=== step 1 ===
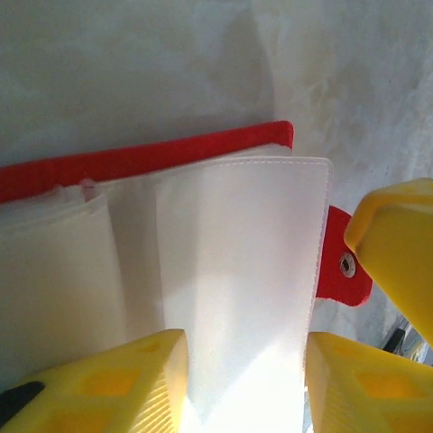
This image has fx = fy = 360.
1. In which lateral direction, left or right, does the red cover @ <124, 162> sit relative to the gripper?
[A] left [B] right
[A] left
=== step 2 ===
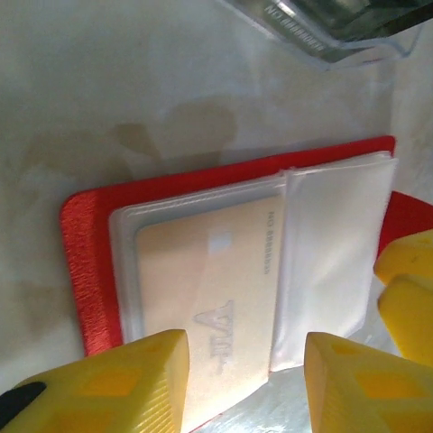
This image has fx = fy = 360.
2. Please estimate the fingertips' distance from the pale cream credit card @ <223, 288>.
2.9 cm
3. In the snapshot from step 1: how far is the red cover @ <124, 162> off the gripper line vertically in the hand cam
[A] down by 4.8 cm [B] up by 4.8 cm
[B] up by 4.8 cm
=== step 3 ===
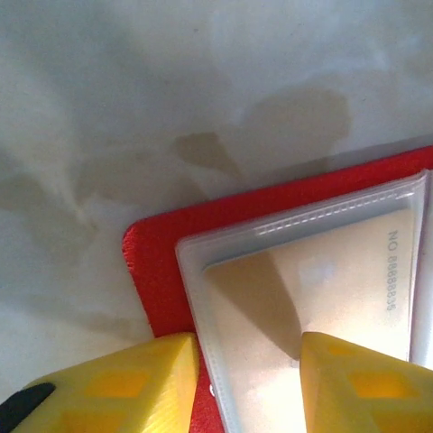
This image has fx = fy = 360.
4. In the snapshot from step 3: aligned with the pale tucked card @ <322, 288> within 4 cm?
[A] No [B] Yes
[B] Yes
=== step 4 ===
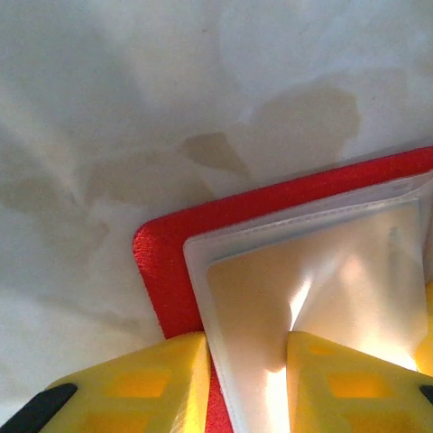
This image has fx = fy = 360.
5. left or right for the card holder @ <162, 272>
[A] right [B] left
[B] left
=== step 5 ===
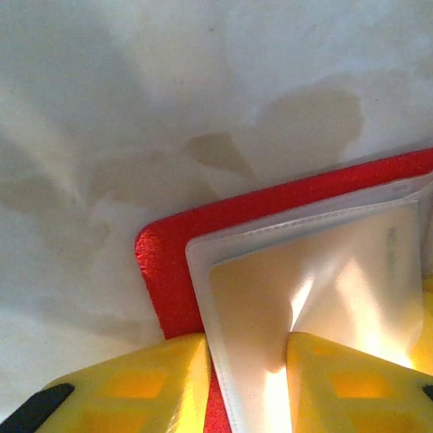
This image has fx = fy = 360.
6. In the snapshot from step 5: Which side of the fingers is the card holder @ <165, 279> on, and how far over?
left by 1.8 cm
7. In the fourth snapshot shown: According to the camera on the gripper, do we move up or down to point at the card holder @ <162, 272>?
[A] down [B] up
[B] up
